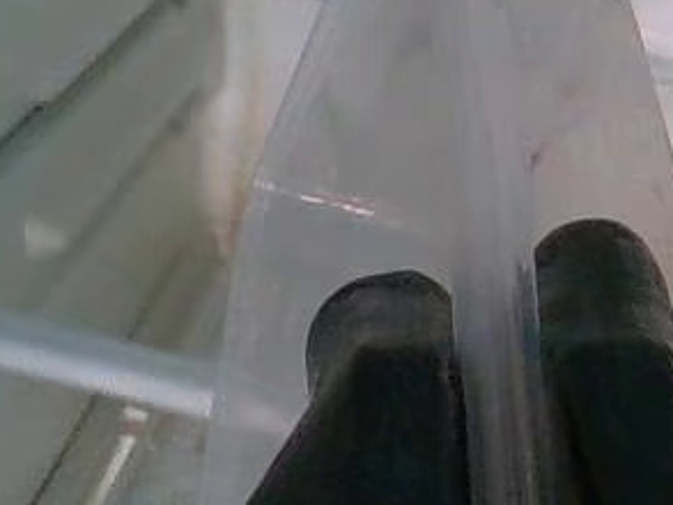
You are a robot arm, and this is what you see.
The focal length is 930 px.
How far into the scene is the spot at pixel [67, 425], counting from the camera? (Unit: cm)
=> 35.5 centimeters
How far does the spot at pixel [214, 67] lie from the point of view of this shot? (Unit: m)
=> 0.410 meters
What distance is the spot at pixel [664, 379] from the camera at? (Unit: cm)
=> 7.0 centimeters
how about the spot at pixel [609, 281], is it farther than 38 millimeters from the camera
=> Yep
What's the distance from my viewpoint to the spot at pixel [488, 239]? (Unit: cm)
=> 9.3 centimeters
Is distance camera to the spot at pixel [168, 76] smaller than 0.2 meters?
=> Nope
